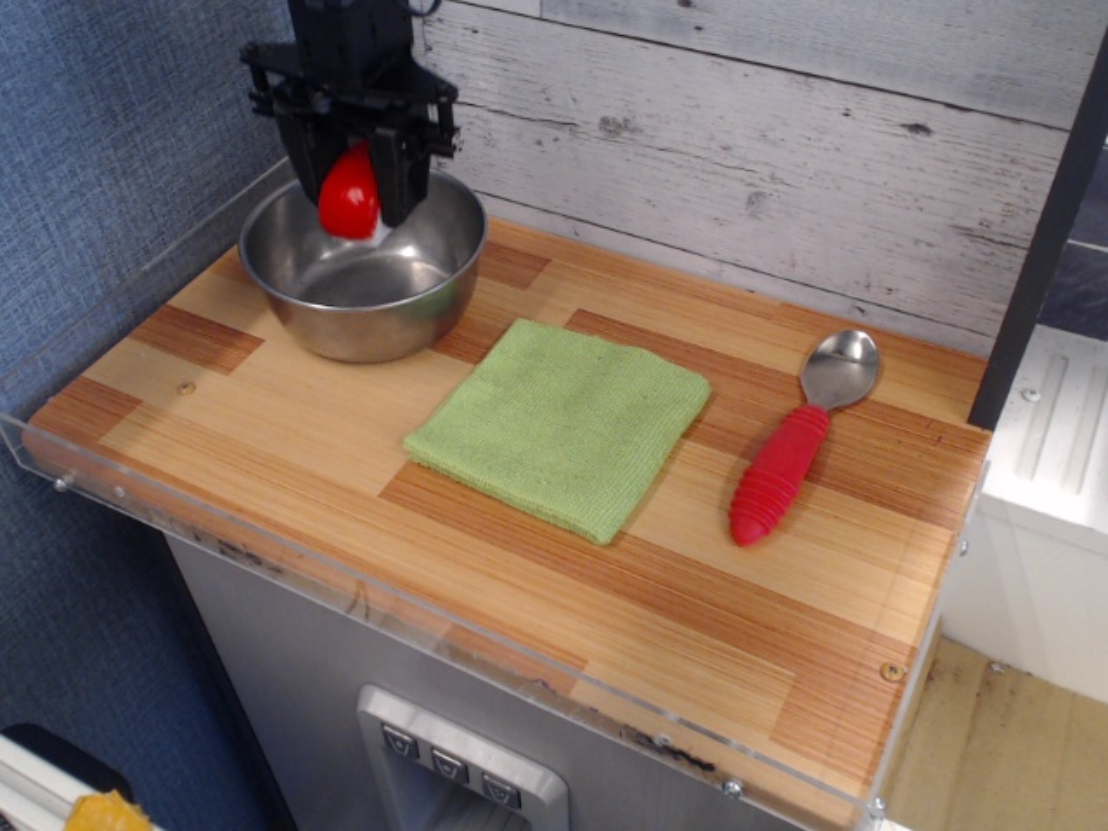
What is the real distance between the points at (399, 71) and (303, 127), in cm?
5.0
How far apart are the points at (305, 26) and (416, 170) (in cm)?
7.9
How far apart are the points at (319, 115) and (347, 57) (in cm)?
4.3
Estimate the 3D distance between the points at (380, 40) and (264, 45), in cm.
5.9
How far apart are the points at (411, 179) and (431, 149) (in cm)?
3.2
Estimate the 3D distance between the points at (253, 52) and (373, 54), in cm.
6.0
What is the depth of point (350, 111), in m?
0.448
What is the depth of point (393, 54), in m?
0.441
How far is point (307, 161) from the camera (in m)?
0.462
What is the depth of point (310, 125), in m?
0.452
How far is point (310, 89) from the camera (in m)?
0.454
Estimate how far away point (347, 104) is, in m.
0.452
